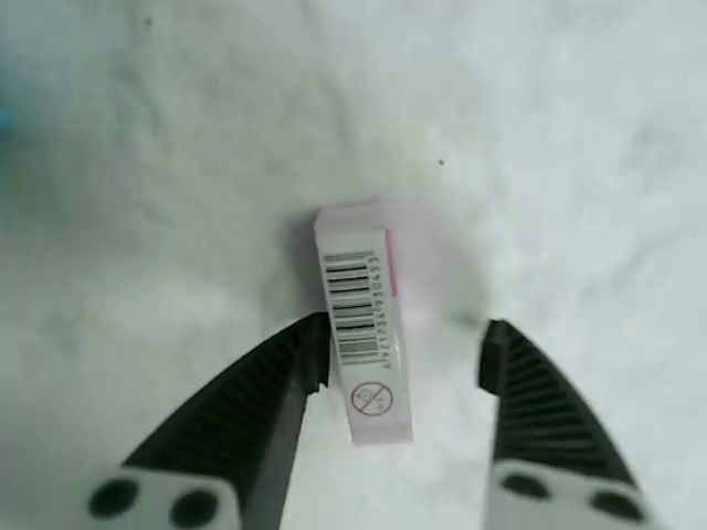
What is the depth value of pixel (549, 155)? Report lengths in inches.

around 4.6 in

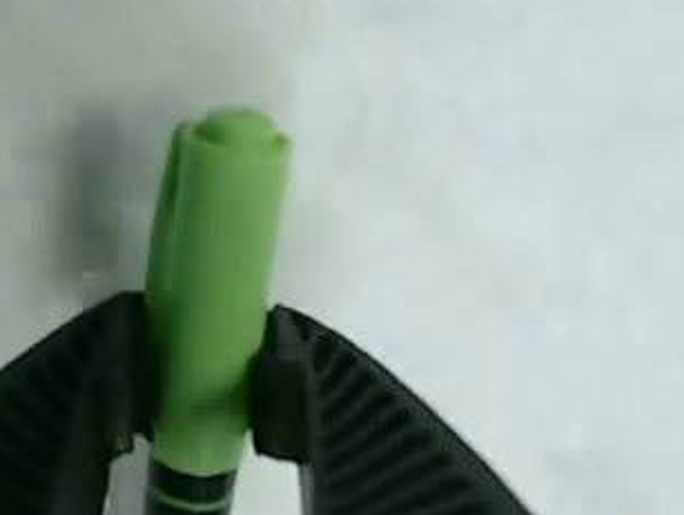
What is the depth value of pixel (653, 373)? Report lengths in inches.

around 5.7 in

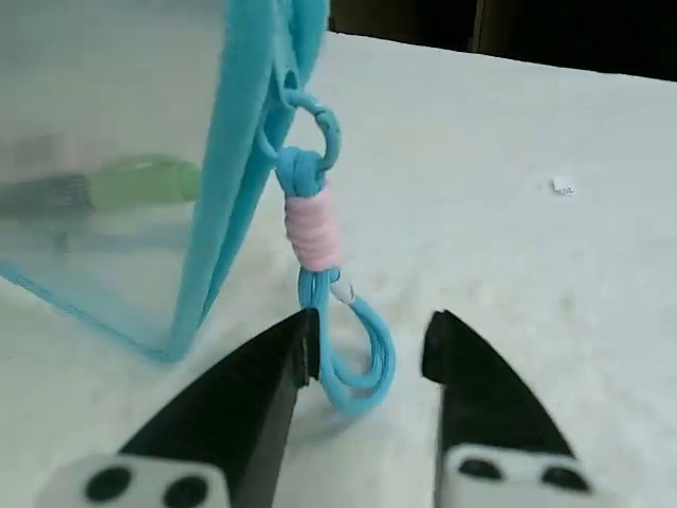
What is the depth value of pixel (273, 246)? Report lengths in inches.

around 10.7 in

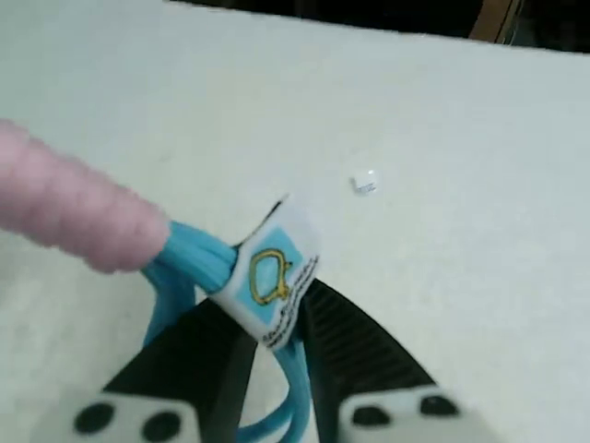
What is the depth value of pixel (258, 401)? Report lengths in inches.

around 6.7 in

